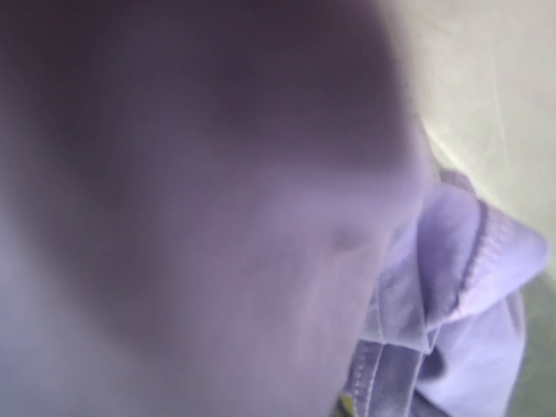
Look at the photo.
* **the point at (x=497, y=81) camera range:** 16.6 centimetres
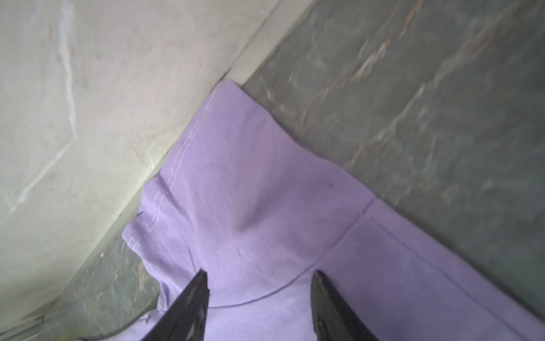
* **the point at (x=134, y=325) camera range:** 19.9 centimetres
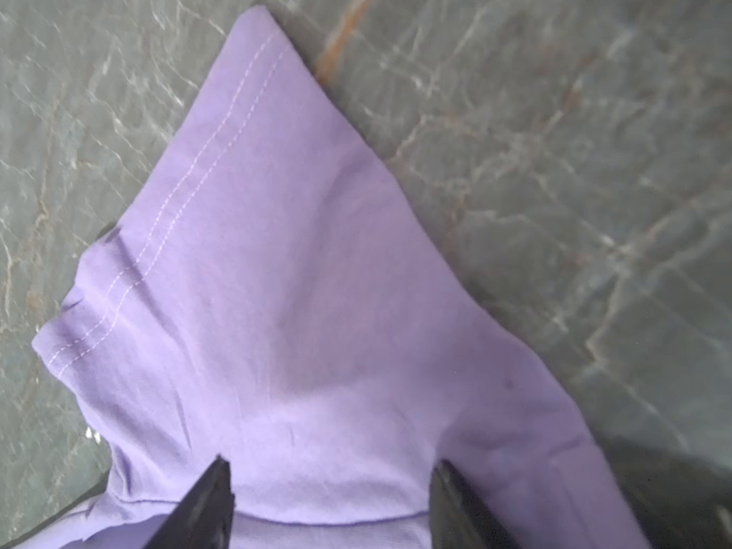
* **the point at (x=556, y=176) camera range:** 8.2 centimetres
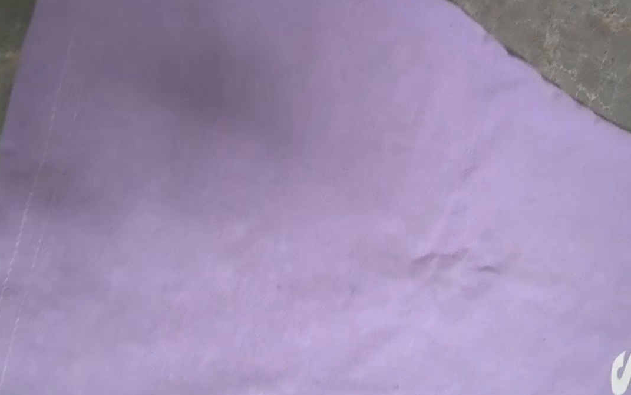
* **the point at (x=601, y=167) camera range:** 24.5 centimetres
